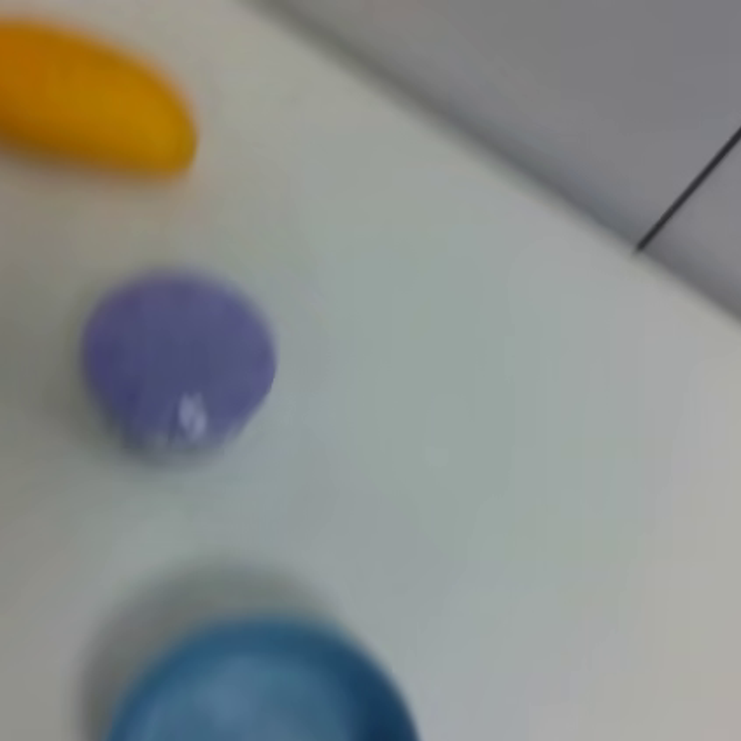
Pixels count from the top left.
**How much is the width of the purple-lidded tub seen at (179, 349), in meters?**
0.073 m

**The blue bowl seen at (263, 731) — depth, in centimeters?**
40.6 cm

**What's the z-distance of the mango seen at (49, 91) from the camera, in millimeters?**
441 mm

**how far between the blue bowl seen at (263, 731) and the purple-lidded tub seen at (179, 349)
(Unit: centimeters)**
15.1 cm

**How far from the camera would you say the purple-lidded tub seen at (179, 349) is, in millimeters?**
410 mm

